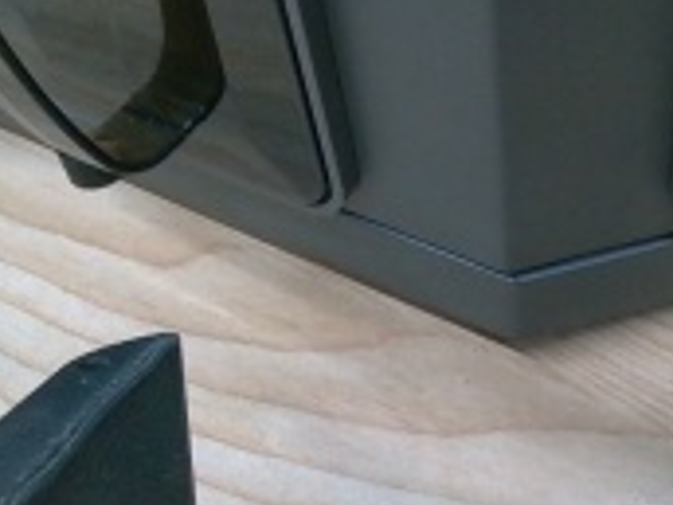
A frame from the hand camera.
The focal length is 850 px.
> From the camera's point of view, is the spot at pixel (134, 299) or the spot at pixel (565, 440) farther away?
The spot at pixel (134, 299).
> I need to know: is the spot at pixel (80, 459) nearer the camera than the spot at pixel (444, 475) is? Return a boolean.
True
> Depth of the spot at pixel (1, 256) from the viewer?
22.7 centimeters.
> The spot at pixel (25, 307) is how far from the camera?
21.4 centimeters.
